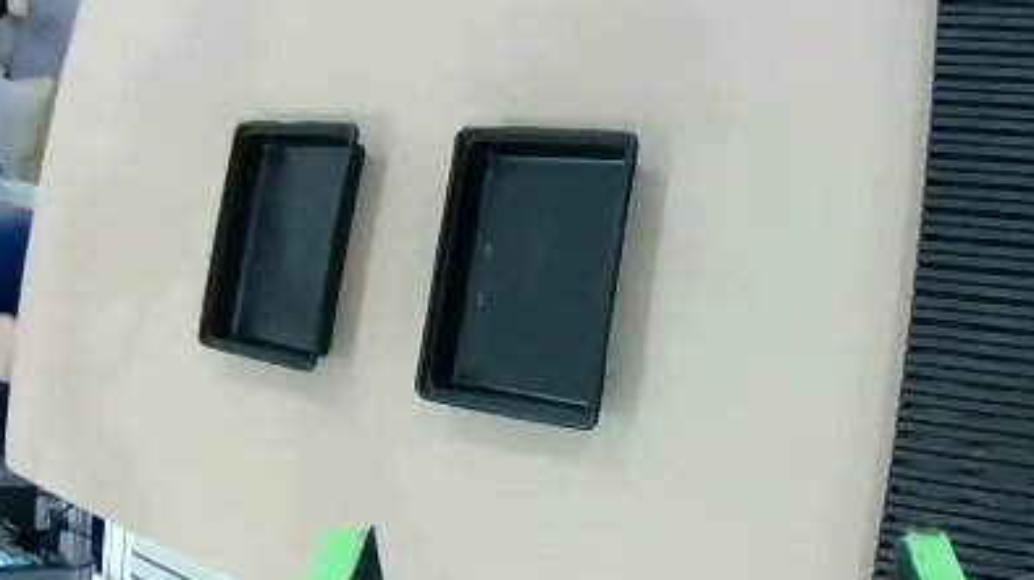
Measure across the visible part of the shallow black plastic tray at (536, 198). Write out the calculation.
Real size ≈ 12.5 cm
Edges: (437, 256), (614, 282)
Apparent size = sqrt((614 - 437)^2 + (282 - 256)^2) = 179 px
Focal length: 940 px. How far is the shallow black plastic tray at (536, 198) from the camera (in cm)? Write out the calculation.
Depth = focal length * real size / apparent size = 940 * 12.5 / 179 = 65.6 cm
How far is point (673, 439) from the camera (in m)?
0.581
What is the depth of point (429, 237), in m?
0.676
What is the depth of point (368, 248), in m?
0.700
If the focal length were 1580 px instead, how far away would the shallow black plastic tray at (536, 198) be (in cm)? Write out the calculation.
Depth = focal length * real size / apparent size = 1580 * 12.5 / 179 = 110.3 cm
